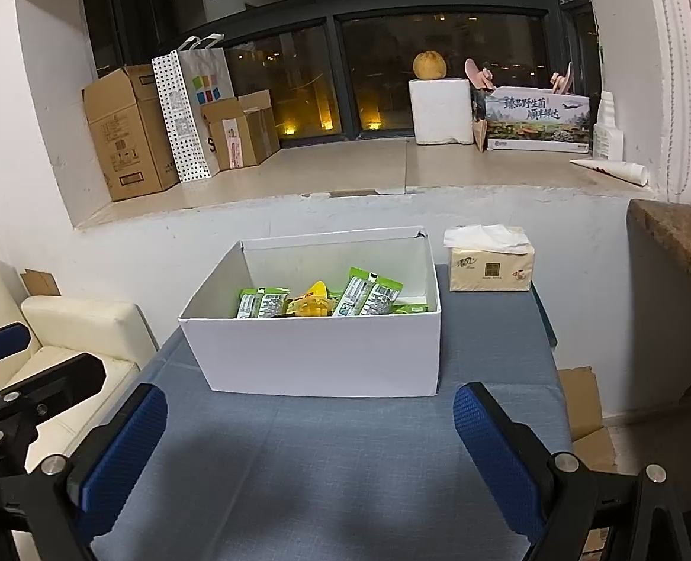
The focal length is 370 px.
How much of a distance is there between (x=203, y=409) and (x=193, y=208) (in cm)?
47.9

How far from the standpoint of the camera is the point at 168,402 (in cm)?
41.9

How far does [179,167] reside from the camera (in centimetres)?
94.9

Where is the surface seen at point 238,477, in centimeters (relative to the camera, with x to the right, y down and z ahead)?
(-10.5, 20.3, 32.2)

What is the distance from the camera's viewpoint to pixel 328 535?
10.40 inches

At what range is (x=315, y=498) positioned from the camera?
0.30 metres

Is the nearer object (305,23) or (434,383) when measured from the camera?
(434,383)

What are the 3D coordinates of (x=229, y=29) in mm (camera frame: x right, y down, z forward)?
(-357, -833, 945)

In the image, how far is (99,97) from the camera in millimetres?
770

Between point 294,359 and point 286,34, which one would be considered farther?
point 286,34

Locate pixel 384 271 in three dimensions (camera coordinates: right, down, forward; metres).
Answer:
(0.057, -0.012, 0.528)

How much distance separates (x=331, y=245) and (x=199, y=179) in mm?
643

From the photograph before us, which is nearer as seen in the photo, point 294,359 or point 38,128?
point 294,359

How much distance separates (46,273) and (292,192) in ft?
3.20

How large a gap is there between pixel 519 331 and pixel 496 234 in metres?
0.14

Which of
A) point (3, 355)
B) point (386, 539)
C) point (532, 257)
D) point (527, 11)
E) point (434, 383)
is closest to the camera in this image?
point (3, 355)

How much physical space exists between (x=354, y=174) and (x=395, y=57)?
534mm

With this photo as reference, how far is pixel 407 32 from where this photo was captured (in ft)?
3.01

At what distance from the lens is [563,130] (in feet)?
2.48

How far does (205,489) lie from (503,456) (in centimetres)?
33.7

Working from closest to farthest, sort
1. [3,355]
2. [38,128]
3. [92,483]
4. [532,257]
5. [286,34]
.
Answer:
[92,483], [3,355], [532,257], [38,128], [286,34]

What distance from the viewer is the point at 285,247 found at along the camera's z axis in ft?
1.76

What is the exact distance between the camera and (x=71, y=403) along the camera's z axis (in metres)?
0.11
